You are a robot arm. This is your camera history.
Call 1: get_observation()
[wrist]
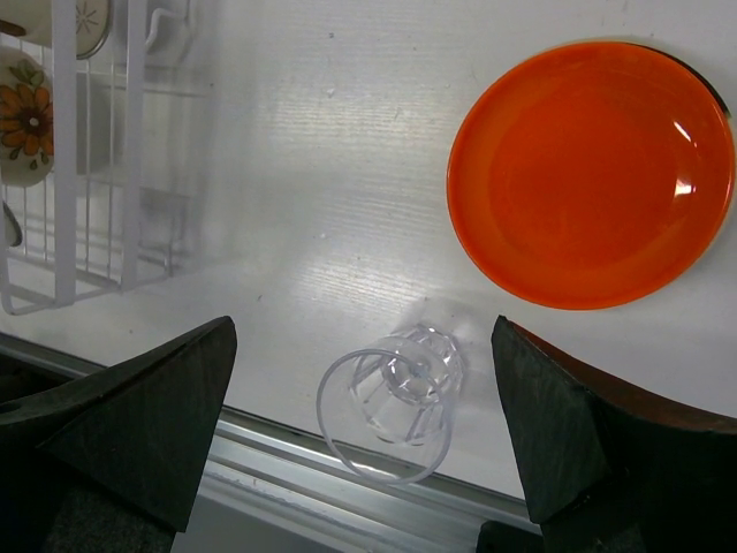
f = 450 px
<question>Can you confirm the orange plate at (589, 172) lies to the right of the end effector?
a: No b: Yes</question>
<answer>b</answer>
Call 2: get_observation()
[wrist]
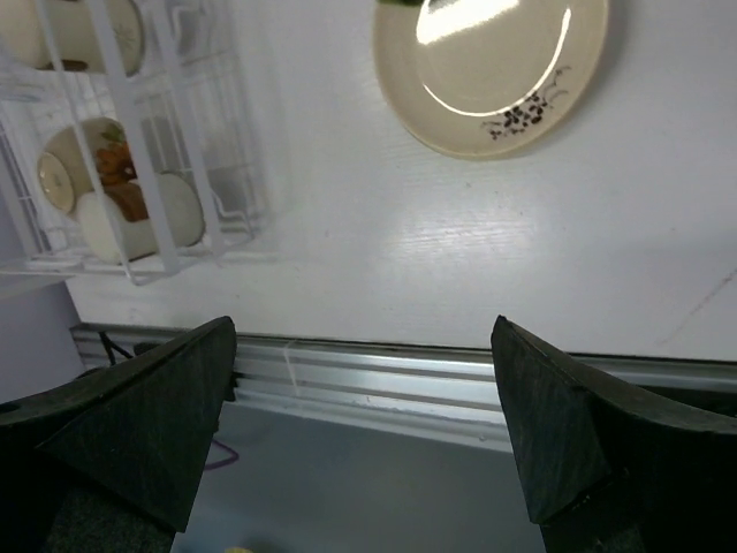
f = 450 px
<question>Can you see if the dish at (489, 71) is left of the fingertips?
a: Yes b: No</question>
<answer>b</answer>
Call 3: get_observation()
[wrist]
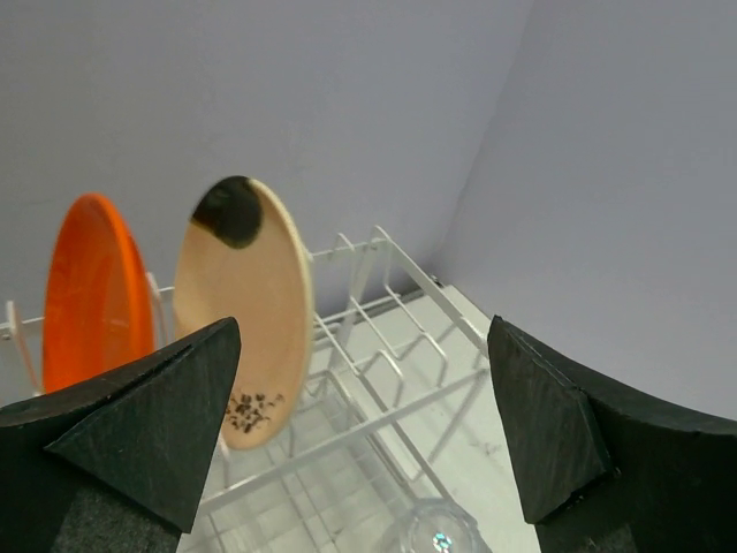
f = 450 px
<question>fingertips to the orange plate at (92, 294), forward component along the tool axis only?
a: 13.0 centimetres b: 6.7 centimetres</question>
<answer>b</answer>
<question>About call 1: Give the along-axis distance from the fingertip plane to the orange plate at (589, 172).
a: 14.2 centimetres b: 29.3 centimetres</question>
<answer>a</answer>
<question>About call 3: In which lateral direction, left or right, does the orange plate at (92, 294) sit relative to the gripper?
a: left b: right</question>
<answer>a</answer>
